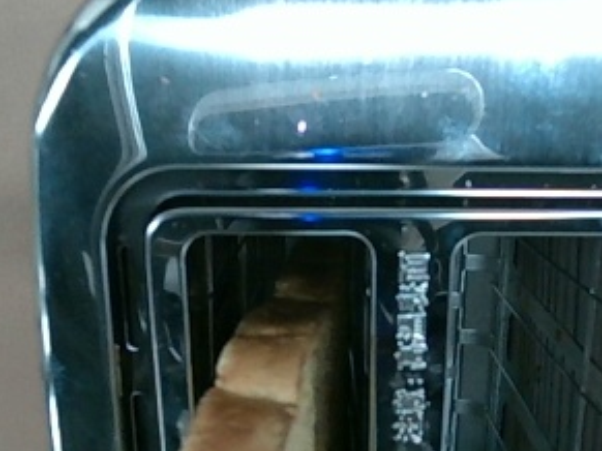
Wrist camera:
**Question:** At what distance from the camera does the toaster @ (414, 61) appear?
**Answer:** 14.4 cm, roughly.

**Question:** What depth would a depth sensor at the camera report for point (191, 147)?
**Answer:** Maybe 14.9 cm.

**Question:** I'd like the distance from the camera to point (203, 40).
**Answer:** Maybe 14.6 cm.

